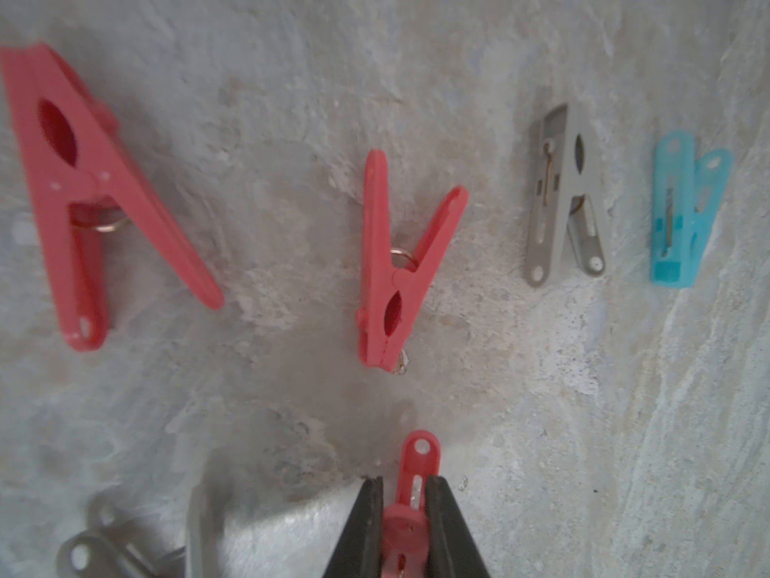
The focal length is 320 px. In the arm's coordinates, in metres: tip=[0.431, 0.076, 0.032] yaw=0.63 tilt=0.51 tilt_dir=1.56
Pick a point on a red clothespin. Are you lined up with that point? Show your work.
Red clothespin: at (421, 452)
Spot straight below the gripper: (403, 487)
Gap right in the image ≈ 0.009 m
Gap up in the image ≈ 0.005 m
Image right, in the arm's axes = (cos(yaw), sin(yaw)) = (cos(0.63), sin(0.63)) = (0.808, 0.589)
Image up, in the arm's axes = (-sin(yaw), cos(yaw)) = (-0.589, 0.808)
Move = gap right × image right + gap up × image up = 0.009 × (0.808, 0.589) + 0.005 × (-0.589, 0.808) = (0.004, 0.009) m
Goal = tip + move = (0.431, 0.076) + (0.004, 0.009) = (0.435, 0.085) m
Distance to move = √(0.004² + 0.009²) = 0.010 m
Lined up (within 0.02 m)? 0.010 < 0.02, so yes
